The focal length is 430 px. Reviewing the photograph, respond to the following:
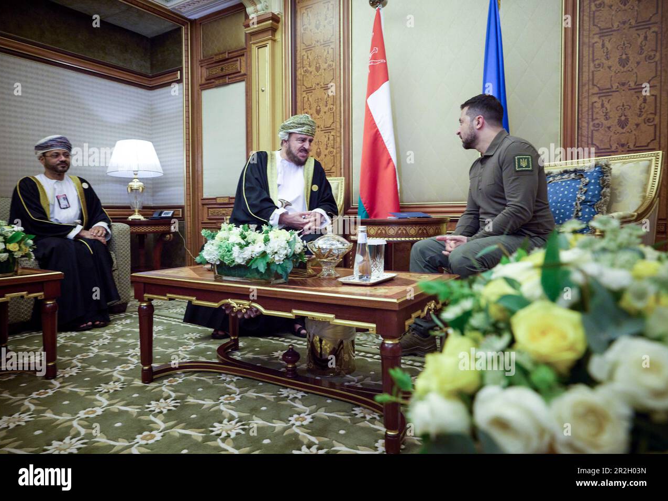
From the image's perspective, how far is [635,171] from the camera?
3.05 metres

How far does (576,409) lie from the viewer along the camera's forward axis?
41cm

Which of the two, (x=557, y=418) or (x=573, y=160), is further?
(x=573, y=160)

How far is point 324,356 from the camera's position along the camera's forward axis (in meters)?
2.49

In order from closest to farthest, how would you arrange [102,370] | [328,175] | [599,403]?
[599,403]
[102,370]
[328,175]

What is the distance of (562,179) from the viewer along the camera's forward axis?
323 cm

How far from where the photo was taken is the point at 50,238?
3815 mm

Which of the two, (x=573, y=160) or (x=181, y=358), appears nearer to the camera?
(x=181, y=358)

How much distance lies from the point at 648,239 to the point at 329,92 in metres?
3.42

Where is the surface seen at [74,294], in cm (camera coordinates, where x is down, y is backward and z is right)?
(38, -367, -222)

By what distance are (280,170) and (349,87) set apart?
1.87 meters

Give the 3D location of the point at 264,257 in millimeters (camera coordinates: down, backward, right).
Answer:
(33, -2063, -336)

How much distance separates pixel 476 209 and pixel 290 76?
3142 mm

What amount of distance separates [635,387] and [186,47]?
6891 mm

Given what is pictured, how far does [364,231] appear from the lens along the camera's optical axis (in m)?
1.96

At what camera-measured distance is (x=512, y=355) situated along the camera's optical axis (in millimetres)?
478

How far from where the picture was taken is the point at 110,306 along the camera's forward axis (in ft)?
13.7

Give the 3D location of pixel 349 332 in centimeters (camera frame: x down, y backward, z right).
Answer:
(45, -239, 9)

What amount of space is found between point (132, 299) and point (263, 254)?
148 inches

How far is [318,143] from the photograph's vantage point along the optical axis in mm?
5046

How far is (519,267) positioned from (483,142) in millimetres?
2572

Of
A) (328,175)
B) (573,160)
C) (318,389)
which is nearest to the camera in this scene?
(318,389)
